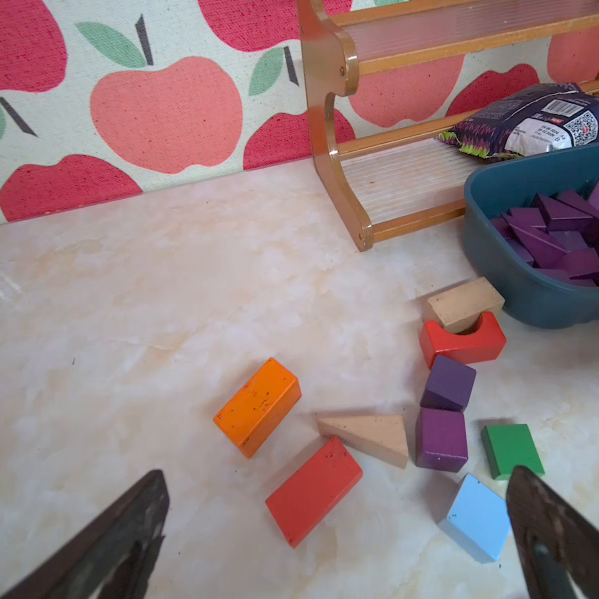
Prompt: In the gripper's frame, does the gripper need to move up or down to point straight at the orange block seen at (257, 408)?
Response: In the gripper's own frame, pointing straight at the orange block seen at (257, 408) requires the gripper to move down.

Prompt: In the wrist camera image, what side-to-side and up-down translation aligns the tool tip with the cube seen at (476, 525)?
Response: The alignment correction needed for the cube seen at (476, 525) in the tool frame is 8.1 centimetres right and 10.7 centimetres down.

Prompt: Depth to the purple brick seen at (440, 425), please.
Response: The camera sees the purple brick seen at (440, 425) at a depth of 22.3 centimetres.

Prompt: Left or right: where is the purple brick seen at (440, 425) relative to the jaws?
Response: With respect to the fingers, the purple brick seen at (440, 425) is located on the right.

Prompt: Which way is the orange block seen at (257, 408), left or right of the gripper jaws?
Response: The lateral correction needed for the orange block seen at (257, 408) is to the left.

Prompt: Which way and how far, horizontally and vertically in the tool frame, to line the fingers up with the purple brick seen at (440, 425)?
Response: The in-plane displacement from the gripper axis to the purple brick seen at (440, 425) amounts to 7.2 centimetres right and 8.7 centimetres down.

